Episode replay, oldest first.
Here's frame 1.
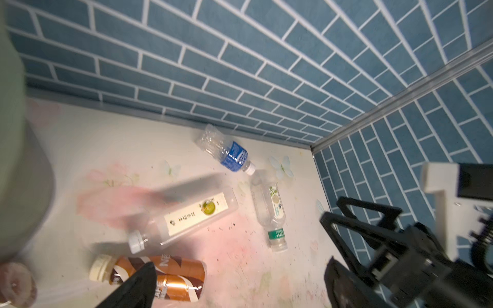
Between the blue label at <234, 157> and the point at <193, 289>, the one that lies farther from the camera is the blue label at <234, 157>.
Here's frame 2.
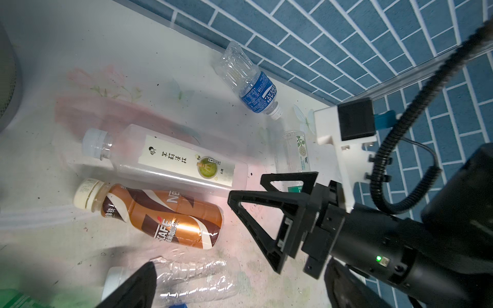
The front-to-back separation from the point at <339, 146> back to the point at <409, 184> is 39.7 cm.
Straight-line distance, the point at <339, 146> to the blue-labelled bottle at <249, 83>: 25.2 cm.
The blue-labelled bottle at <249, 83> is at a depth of 33.8 cm.
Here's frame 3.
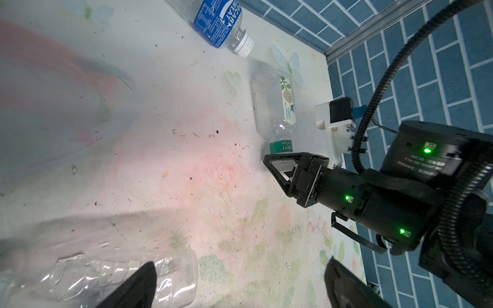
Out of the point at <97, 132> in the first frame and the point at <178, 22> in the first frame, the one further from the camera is the point at <97, 132> in the first frame.
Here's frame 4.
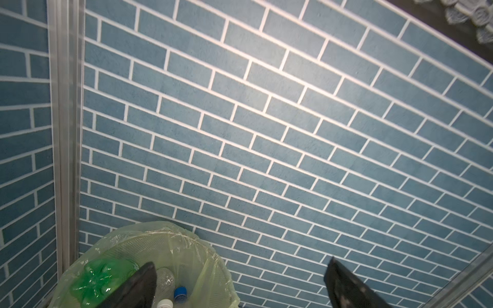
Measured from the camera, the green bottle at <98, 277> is 28.6 cm away.
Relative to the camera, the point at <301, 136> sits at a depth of 40.0 cm.
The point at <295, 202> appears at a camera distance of 46.7 cm.
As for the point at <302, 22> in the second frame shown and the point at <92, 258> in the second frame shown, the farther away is the point at <302, 22> in the second frame shown.
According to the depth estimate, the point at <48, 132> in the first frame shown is 29.6 cm from the camera.
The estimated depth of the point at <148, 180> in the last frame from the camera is 43.7 cm.
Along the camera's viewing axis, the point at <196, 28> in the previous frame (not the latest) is 25.6 cm out.
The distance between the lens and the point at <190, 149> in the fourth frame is 41.0 cm.
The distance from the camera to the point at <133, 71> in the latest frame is 34.8 cm.
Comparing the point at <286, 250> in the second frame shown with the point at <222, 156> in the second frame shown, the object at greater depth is the point at <222, 156> in the second frame shown.
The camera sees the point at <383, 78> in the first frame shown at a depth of 47.5 cm.
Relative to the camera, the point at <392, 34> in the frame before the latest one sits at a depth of 47.7 cm.
